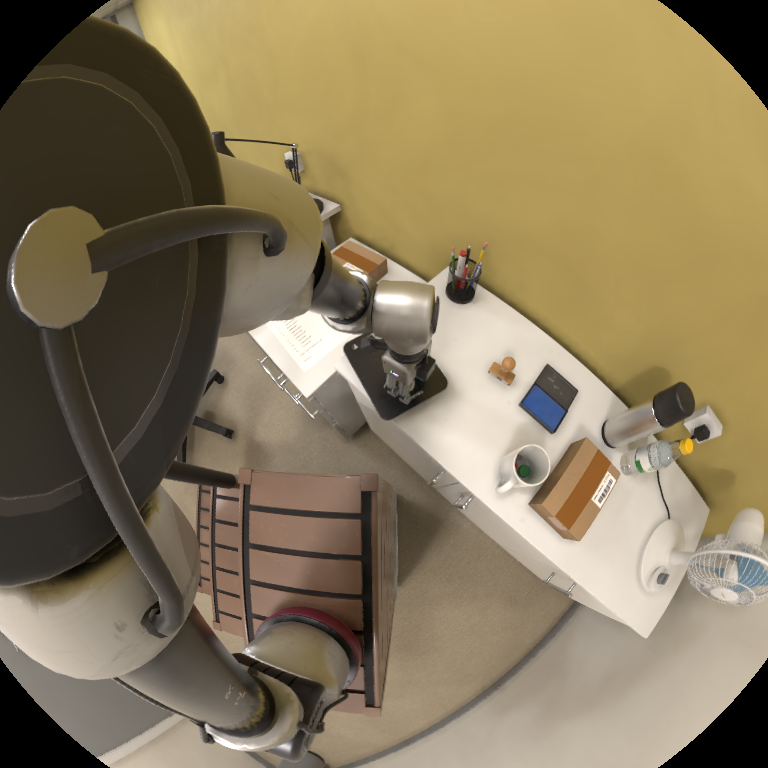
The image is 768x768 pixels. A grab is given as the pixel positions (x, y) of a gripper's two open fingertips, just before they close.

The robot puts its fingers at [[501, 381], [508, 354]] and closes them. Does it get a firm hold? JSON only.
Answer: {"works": true}

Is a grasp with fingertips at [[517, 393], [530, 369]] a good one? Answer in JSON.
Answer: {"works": false, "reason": "misses"}

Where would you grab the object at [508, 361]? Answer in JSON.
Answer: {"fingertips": [[494, 360], [518, 375]]}

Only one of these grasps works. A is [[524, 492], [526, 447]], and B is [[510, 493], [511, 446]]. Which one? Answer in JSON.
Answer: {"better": "B", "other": "blocked"}

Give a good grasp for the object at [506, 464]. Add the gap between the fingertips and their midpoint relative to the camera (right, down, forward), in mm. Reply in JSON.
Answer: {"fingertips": [[509, 447], [510, 493]], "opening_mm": 89, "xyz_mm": [240, 164, 487]}

